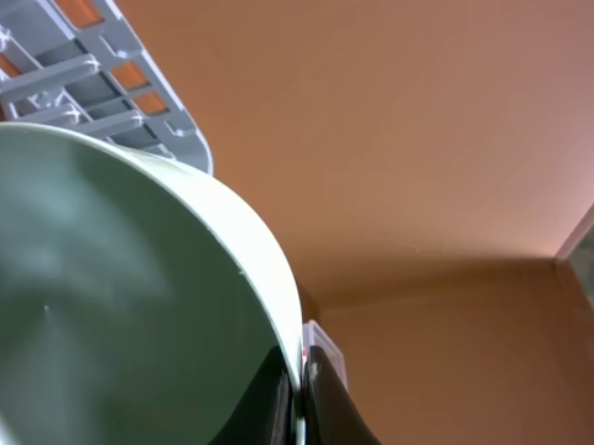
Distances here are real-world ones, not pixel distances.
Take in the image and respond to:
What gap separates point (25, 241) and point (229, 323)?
2.61 inches

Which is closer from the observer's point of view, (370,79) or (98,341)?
(98,341)

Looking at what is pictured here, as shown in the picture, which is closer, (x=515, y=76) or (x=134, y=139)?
(x=134, y=139)

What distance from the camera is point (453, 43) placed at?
51.0 cm

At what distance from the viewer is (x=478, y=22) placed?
48.7cm

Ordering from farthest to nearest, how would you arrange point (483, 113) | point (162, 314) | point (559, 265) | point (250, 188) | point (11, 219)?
1. point (559, 265)
2. point (250, 188)
3. point (483, 113)
4. point (162, 314)
5. point (11, 219)

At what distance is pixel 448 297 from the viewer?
1.21m

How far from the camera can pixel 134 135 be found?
1.340 feet

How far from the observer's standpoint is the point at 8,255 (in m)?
0.12

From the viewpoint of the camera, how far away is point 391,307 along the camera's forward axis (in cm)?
128.4

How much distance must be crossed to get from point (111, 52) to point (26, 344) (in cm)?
27.2

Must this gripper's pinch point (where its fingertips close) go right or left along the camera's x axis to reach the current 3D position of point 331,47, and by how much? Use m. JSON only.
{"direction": "right", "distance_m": 0.043}

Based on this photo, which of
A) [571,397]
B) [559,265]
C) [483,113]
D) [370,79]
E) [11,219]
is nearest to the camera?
[11,219]

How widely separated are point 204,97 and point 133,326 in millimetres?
467

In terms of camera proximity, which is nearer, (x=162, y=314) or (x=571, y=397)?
(x=162, y=314)

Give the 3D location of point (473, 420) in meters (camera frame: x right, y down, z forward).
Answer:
(0.462, 0.521, 1.039)

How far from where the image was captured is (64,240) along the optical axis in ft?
0.41

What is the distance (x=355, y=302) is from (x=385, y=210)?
20.76 inches

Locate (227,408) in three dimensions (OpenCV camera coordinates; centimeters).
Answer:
(-2.3, 6.2, 13.4)

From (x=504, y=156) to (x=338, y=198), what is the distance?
0.31 meters

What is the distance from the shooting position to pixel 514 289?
3.789 ft

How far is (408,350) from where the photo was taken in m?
1.18

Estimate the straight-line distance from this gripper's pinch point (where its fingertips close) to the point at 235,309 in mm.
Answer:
36

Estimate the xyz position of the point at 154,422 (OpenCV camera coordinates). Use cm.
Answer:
(-4.9, 6.9, 13.7)

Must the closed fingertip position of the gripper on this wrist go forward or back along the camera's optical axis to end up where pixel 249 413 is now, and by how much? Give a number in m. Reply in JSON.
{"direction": "back", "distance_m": 0.033}

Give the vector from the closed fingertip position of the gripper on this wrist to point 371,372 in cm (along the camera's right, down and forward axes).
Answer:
(22.2, 41.1, 108.8)
